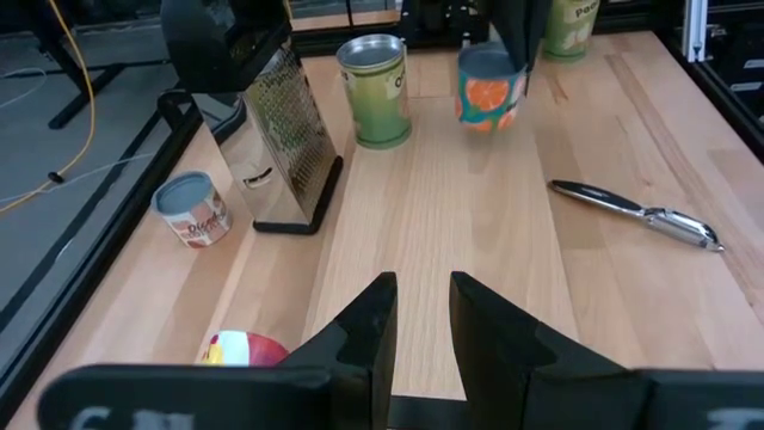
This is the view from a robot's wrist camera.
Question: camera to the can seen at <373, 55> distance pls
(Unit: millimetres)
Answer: The depth is 385 millimeters.

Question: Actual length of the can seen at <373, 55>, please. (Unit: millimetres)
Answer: Around 118 millimeters long.

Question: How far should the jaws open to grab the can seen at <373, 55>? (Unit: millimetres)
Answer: The can seen at <373, 55>: about 63 millimeters.

